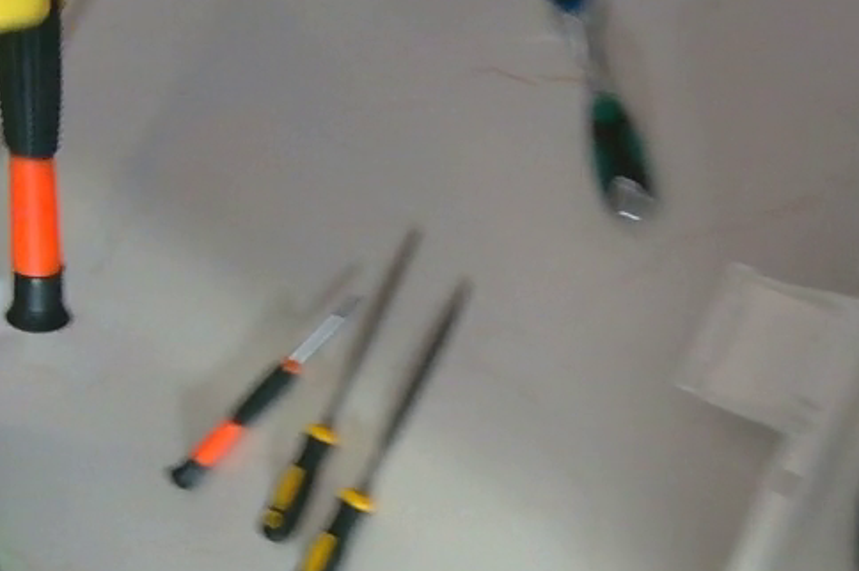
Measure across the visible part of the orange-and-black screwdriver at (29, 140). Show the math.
Actual size ≈ 7.7 cm
Edges: (27, 27), (35, 332)
Apparent size = √((35 − 27)² + (332 − 27)²) = 305 px
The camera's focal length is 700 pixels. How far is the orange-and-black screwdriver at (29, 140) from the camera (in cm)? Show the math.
Distance = focal length × actual size ÷ apparent size = 700 × 7.7 ÷ 305 = 17.7 cm
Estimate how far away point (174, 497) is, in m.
0.39
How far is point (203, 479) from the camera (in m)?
0.38
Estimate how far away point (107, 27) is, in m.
0.55
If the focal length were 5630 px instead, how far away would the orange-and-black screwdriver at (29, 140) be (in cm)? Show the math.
Distance = focal length × actual size ÷ apparent size = 5630 × 7.7 ÷ 305 = 142.1 cm
